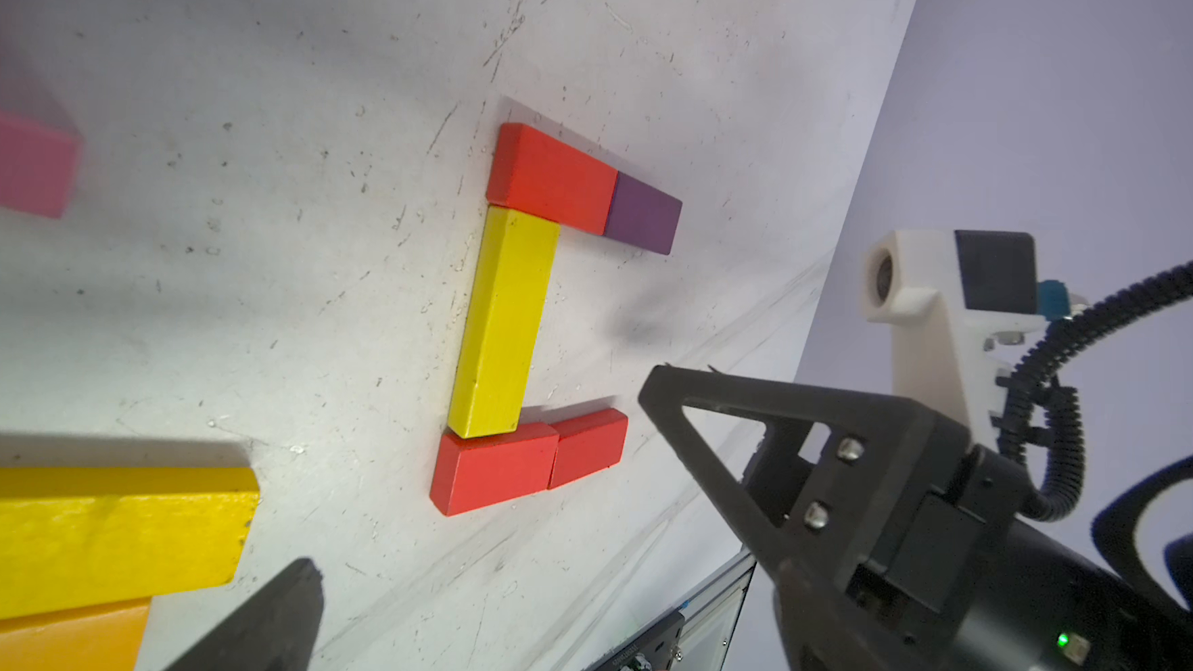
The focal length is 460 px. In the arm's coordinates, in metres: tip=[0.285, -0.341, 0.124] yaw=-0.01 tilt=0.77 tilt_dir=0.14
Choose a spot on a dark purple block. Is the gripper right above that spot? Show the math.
Dark purple block: pixel (642, 210)
Where the gripper would land: (354, 398)
Offset right in the image ≈ 0.145 m
Offset up in the image ≈ 0.051 m
Image right, in the arm's axes = (cos(yaw), sin(yaw)) = (cos(-0.01), sin(-0.01)) = (1.000, -0.010)
Image up, in the arm's axes = (-sin(yaw), cos(yaw)) = (0.010, 1.000)
Move = offset right × image right + offset up × image up = 0.145 × (1.000, -0.010) + 0.051 × (0.010, 1.000) = (0.146, 0.050) m
Goal = tip + move = (0.285, -0.341) + (0.146, 0.050) = (0.431, -0.291) m
Distance to move = √(0.146² + 0.050²) = 0.154 m
Lined up (within 0.02 m)? 0.154 ≥ 0.02, so no
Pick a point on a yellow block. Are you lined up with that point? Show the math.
Yellow block: pixel (517, 255)
Where the gripper would land: (354, 398)
Offset right in the image ≈ 0.065 m
Offset up in the image ≈ 0.042 m
Image right, in the arm's axes = (cos(yaw), sin(yaw)) = (cos(-0.01), sin(-0.01)) = (1.000, -0.010)
Image up, in the arm's axes = (-sin(yaw), cos(yaw)) = (0.010, 1.000)
Move = offset right × image right + offset up × image up = 0.065 × (1.000, -0.010) + 0.042 × (0.010, 1.000) = (0.065, 0.041) m
Goal = tip + move = (0.285, -0.341) + (0.065, 0.041) = (0.350, -0.300) m
Distance to move = √(0.065² + 0.041²) = 0.077 m
Lined up (within 0.02 m)? 0.077 ≥ 0.02, so no
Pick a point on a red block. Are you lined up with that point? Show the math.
Red block: pixel (494, 469)
Where the gripper would land: (354, 398)
Offset right in the image ≈ 0.048 m
Offset up in the image ≈ -0.048 m
Image right, in the arm's axes = (cos(yaw), sin(yaw)) = (cos(-0.01), sin(-0.01)) = (1.000, -0.010)
Image up, in the arm's axes = (-sin(yaw), cos(yaw)) = (0.010, 1.000)
Move = offset right × image right + offset up × image up = 0.048 × (1.000, -0.010) + (-0.048) × (0.010, 1.000) = (0.048, -0.048) m
Goal = tip + move = (0.285, -0.341) + (0.048, -0.048) = (0.333, -0.389) m
Distance to move = √(0.048² + (-0.048)²) = 0.068 m
Lined up (within 0.02 m)? 0.068 ≥ 0.02, so no
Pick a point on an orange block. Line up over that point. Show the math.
Orange block: pixel (548, 182)
Where the gripper would land: (354, 398)
Offset right in the image ≈ 0.080 m
Offset up in the image ≈ 0.067 m
Image right, in the arm's axes = (cos(yaw), sin(yaw)) = (cos(-0.01), sin(-0.01)) = (1.000, -0.010)
Image up, in the arm's axes = (-sin(yaw), cos(yaw)) = (0.010, 1.000)
Move = offset right × image right + offset up × image up = 0.080 × (1.000, -0.010) + 0.067 × (0.010, 1.000) = (0.081, 0.066) m
Goal = tip + move = (0.285, -0.341) + (0.081, 0.066) = (0.366, -0.275) m
Distance to move = √(0.081² + 0.066²) = 0.104 m
Lined up before the move (within 0.02 m)? 0.104 ≥ 0.02, so no
